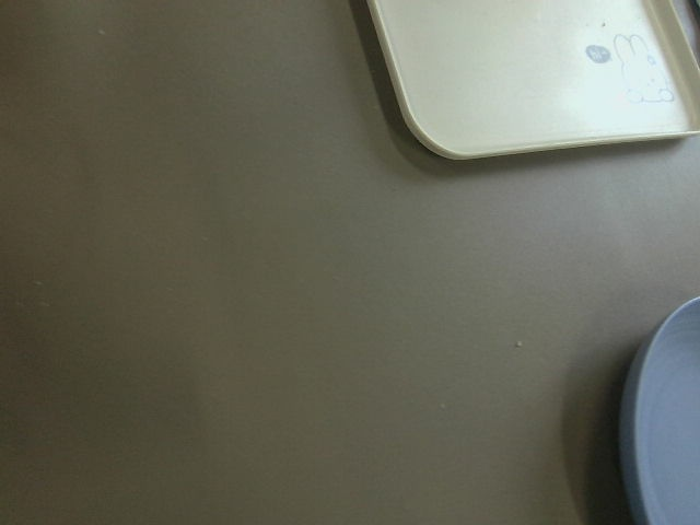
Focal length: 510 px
The distance between the lens and the surface at (661, 368) is 33 cm.
Of the surface at (586, 165) and the surface at (42, 291), the one sitting further away is the surface at (586, 165).
Going straight from the surface at (276, 492) to the surface at (42, 291) covers 13 cm.
